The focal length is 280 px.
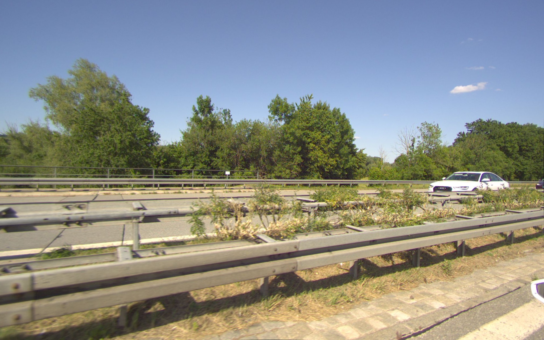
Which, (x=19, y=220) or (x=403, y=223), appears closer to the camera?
(x=19, y=220)

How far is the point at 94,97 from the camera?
104 feet

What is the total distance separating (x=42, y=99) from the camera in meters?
31.4

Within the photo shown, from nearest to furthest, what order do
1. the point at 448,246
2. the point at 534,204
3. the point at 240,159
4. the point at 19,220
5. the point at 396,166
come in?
1. the point at 19,220
2. the point at 448,246
3. the point at 534,204
4. the point at 240,159
5. the point at 396,166

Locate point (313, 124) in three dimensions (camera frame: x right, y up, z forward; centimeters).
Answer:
(550, 634, 3863)

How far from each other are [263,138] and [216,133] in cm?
539

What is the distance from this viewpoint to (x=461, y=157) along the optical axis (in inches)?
2969

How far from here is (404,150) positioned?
201ft

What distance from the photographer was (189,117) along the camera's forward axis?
36.3 meters

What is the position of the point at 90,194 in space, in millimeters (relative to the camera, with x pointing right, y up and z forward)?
(-8454, -980, 12871)

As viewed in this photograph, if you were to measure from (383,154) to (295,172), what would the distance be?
83.5 feet

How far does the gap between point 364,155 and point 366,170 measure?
183 inches

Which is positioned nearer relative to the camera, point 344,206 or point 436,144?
point 344,206

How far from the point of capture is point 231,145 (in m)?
32.5

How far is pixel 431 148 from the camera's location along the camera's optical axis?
2604 inches

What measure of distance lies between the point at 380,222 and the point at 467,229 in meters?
1.51

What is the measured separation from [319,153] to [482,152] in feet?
222

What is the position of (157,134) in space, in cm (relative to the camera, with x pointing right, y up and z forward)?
(-1253, 385, 2996)

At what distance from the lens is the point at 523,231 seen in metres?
6.65

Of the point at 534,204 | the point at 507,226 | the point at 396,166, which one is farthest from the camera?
the point at 396,166

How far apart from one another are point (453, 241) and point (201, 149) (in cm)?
2928

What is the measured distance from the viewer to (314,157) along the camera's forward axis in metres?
37.5

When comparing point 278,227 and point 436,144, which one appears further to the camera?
point 436,144
